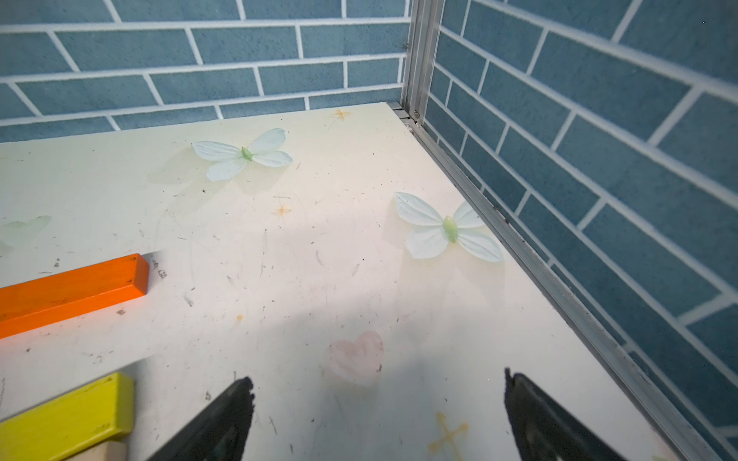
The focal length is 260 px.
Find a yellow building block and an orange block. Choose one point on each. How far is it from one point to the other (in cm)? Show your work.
Yellow building block: at (88, 417), depth: about 13.0 cm
Orange block: at (65, 304), depth: about 16.6 cm
Gap in the image plane: about 7.0 cm
Depth gap = 16.6 - 13.0 = 3.6 cm
Distance = sqrt(gap in the image plane^2 + depth gap^2) = sqrt(7.0^2 + 3.6^2) = 7.9 cm
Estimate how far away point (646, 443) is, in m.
0.15
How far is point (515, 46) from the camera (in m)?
0.27
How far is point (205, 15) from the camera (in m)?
0.30
